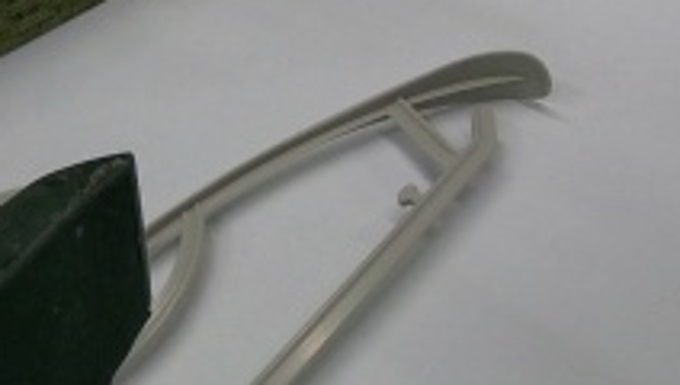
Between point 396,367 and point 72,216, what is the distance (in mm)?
184

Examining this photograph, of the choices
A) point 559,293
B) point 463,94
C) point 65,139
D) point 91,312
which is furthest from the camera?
point 65,139

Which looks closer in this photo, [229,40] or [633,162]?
[633,162]

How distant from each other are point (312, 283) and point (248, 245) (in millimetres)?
36

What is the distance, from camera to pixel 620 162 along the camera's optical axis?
0.947 feet

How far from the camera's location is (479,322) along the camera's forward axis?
25.2 cm

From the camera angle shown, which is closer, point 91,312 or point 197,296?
point 91,312

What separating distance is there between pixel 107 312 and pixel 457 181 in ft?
0.699

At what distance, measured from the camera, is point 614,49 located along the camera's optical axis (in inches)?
13.31

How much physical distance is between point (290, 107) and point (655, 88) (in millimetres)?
178

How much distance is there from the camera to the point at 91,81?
1.304 ft

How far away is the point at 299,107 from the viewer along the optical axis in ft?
1.151

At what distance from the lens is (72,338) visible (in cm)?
7.9

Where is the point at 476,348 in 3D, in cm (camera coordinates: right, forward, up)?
(4.8, 24.5, -5.4)

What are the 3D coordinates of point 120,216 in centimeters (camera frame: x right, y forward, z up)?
(-2.6, 8.8, -0.3)

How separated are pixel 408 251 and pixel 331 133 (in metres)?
0.080

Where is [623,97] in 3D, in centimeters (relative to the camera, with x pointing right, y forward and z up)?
(13.4, 31.4, 4.4)

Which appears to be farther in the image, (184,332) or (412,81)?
(412,81)

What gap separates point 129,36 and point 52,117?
71 millimetres

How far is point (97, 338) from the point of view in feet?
0.277

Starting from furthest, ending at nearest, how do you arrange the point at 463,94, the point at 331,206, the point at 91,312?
the point at 463,94 > the point at 331,206 > the point at 91,312

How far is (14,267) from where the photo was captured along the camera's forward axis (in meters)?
0.070

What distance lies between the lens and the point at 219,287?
11.20 inches
